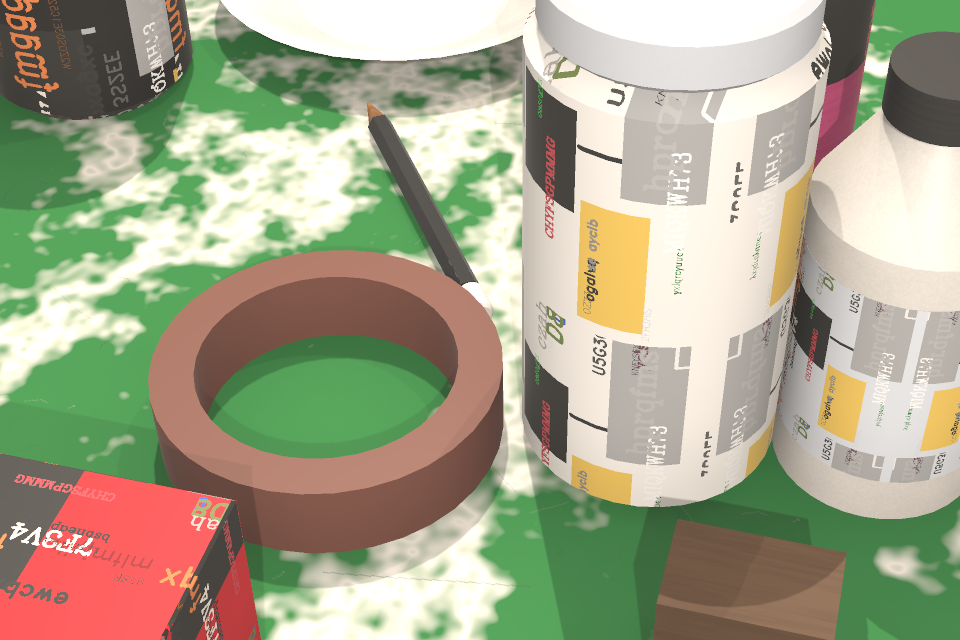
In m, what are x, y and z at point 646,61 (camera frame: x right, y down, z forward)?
(0.036, -0.056, 0.343)

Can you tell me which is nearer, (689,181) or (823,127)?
(689,181)

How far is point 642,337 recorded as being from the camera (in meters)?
0.392

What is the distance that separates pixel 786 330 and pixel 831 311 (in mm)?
20

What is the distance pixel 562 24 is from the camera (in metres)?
0.353

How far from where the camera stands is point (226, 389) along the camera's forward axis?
18.87 inches

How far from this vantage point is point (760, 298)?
39.3 centimetres

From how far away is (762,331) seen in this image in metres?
0.402

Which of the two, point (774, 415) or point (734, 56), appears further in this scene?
point (774, 415)

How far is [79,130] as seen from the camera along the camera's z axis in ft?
1.914

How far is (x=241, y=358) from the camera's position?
1.588 ft

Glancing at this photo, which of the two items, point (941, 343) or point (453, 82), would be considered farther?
point (453, 82)

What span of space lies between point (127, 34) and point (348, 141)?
0.287 feet

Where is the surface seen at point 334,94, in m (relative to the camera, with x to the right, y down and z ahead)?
(-0.055, -0.086, 0.598)

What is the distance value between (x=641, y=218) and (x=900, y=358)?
0.081m

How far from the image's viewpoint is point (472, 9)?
635mm

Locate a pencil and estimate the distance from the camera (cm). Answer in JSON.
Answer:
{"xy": [424, 206], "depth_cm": 53.2}

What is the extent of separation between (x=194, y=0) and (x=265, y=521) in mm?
300
